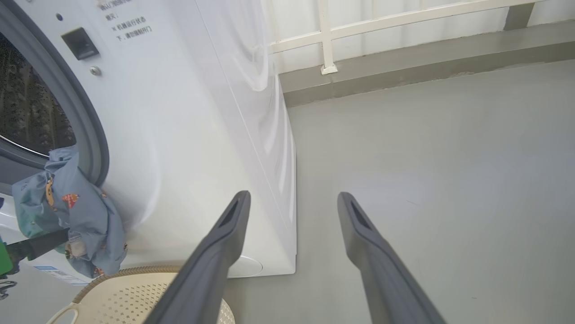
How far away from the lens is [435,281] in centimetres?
37.1

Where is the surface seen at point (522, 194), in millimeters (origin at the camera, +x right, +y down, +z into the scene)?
(490, 67, 441)

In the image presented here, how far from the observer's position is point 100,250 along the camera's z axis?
0.950ft

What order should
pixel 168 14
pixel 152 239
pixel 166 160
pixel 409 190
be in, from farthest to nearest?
pixel 409 190 → pixel 152 239 → pixel 166 160 → pixel 168 14

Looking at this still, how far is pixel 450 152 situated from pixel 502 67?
54.6 centimetres

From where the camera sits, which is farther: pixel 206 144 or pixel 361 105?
pixel 361 105

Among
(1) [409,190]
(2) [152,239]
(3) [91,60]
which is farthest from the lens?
(1) [409,190]

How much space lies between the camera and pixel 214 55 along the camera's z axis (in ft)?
0.63

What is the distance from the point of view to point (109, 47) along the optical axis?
155 millimetres

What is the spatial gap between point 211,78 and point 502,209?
0.58 m

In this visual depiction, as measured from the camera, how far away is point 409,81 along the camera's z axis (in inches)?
33.25

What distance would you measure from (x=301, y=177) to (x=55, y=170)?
1.637 ft

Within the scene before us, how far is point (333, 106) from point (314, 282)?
64.8cm

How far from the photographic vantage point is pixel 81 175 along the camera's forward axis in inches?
10.56

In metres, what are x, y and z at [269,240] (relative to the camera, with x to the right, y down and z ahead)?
(-0.028, 0.117, 0.332)

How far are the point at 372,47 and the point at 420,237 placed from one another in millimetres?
840

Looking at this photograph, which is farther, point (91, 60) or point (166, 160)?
point (166, 160)

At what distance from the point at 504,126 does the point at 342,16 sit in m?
0.65

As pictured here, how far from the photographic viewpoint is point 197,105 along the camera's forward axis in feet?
0.60

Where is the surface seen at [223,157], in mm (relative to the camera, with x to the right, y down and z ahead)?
(-64, -5, 222)

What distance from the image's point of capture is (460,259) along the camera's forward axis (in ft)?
1.27

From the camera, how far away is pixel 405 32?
91.2 cm
